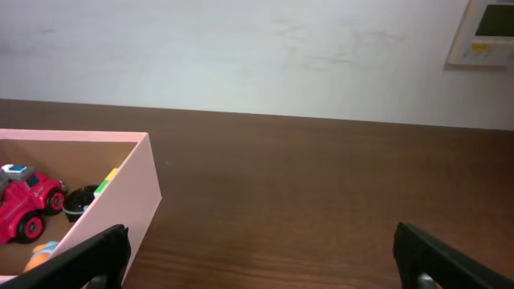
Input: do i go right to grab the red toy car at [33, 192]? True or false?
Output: false
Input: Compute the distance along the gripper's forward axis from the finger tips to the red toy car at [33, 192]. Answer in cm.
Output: 17.3
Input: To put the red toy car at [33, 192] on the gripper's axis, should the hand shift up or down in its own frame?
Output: down
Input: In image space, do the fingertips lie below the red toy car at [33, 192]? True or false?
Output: true
